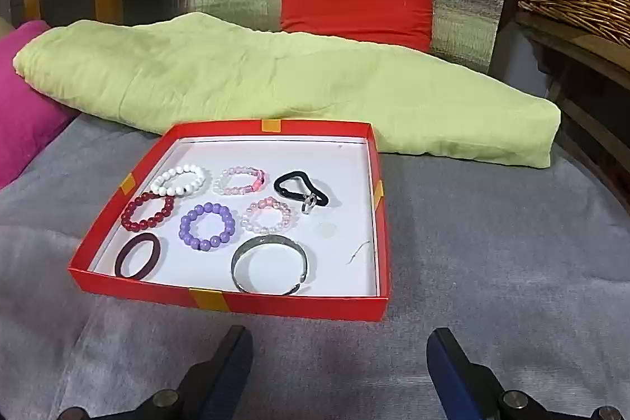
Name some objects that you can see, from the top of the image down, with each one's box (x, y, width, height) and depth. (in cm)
yellow-green blanket: [14, 13, 546, 155], 39.9 cm
red shallow box: [69, 120, 321, 201], 30.1 cm
white bead bracelet: [150, 164, 55, 33], 34.6 cm
pink bead bracelet: [213, 166, 54, 29], 34.8 cm
black cord bracelet: [274, 170, 55, 44], 33.6 cm
dark red bangle: [121, 192, 53, 40], 29.6 cm
pink bead bracelet: [242, 196, 50, 39], 30.9 cm
purple bead bracelet: [179, 202, 57, 49], 28.7 cm

